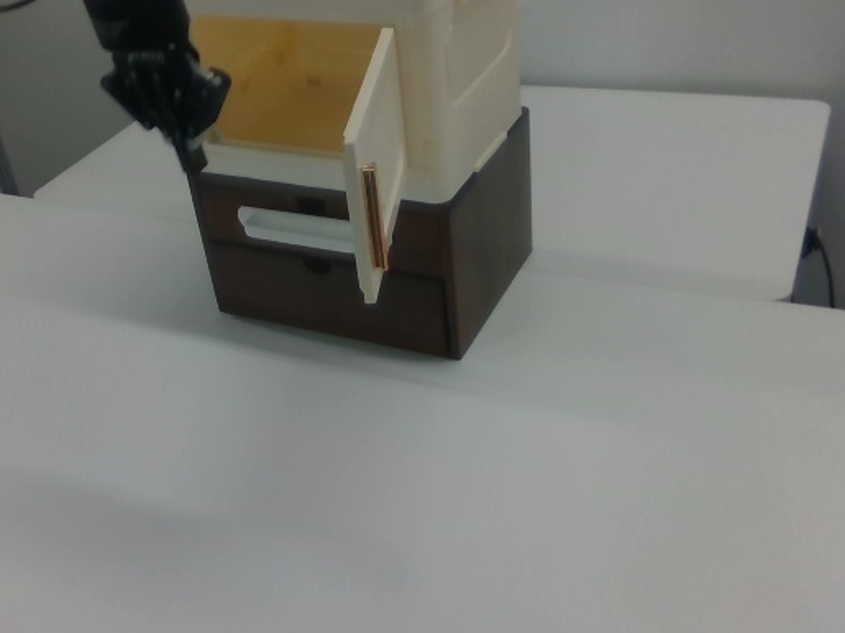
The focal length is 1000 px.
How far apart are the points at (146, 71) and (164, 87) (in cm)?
2.5
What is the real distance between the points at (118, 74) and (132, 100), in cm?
2.4
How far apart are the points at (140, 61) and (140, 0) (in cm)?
6.9
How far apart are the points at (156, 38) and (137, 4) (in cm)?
3.0
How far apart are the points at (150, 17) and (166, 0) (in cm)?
1.9
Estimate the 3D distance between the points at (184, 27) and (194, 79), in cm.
4.2
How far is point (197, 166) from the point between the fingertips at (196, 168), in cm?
1.4
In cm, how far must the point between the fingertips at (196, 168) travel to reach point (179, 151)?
2.5
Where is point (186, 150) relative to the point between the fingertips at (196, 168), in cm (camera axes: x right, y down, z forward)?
-0.5, -1.2, -2.5
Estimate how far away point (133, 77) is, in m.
0.819
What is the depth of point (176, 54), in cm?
79.0
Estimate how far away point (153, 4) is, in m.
0.761
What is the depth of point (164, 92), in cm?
81.5
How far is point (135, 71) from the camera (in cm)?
81.6
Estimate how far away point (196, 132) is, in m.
0.833
